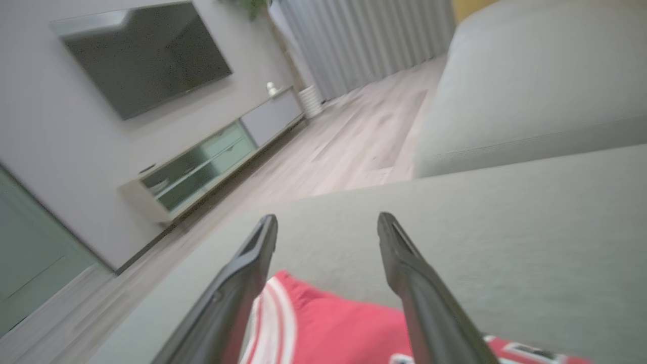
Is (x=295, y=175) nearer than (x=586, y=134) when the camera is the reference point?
No

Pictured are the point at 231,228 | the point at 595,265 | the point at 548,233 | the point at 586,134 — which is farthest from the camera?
the point at 231,228

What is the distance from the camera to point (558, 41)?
544 millimetres

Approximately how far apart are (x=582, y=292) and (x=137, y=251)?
233.3cm

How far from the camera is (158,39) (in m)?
1.986

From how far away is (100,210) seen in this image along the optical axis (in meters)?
1.697

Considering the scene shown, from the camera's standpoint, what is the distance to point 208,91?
2.348 m

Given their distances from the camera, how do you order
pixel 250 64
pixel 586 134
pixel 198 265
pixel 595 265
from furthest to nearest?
1. pixel 250 64
2. pixel 198 265
3. pixel 586 134
4. pixel 595 265

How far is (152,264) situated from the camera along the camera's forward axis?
5.436 feet

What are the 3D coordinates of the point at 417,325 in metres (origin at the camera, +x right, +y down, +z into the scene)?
(0.026, 0.034, 0.068)

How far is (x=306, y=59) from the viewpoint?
11.996 ft

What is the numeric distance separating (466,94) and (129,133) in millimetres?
2216

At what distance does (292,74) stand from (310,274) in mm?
3420

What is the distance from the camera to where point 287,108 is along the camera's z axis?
277.7cm

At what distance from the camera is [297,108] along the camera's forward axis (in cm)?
292.7

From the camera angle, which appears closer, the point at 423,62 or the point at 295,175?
the point at 295,175

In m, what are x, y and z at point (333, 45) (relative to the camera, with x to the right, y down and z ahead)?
(0.133, -2.140, 3.375)

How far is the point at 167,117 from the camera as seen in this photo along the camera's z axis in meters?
2.052

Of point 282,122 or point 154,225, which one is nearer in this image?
point 154,225

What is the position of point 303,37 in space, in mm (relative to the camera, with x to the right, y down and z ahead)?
(-289, -2318, 3472)

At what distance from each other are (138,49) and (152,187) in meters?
1.094

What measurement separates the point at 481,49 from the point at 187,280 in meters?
1.049

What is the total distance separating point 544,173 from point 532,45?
0.590m
